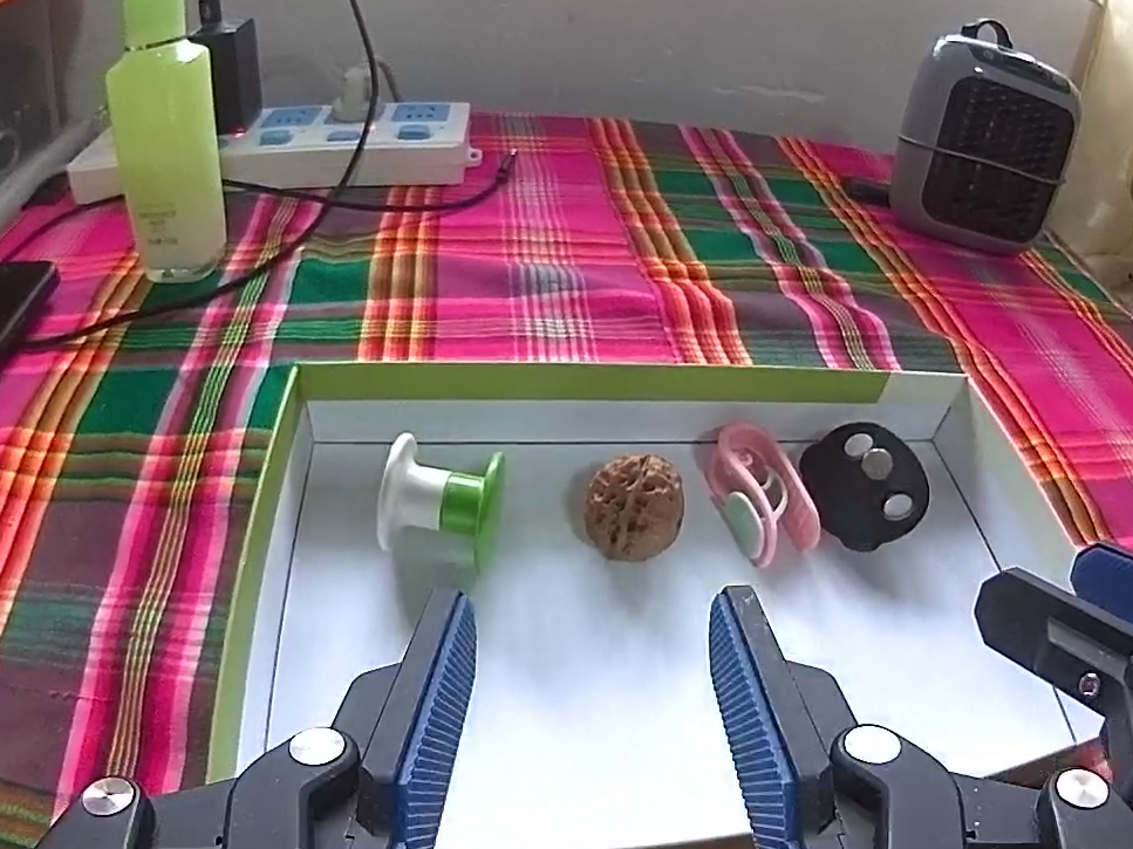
Shove the pale green bottle near (157, 84) toward the pink clip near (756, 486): does it go left or right in this picture?
Answer: right
Someone behind the camera has a finger on the pale green bottle near (157, 84). Should I tell them to slide it left or right to reach the pink clip?
Answer: right
Lowering the maximum range of a depth filter until one of the pale green bottle near (157, 84) or the grey fan heater is dropped, which goes first?
Answer: the grey fan heater
Suppose the length of the pink clip minus the length of the grey fan heater came out below zero. Must something have gone wrong?
Answer: no
When the grey fan heater is dragged toward the photo's centre, which side of it trails, left or right?
Answer: right
When rendering a z-buffer whose values increase with distance from the camera, which has the larger value, the grey fan heater or the pale green bottle near (157, 84)?
Answer: the grey fan heater
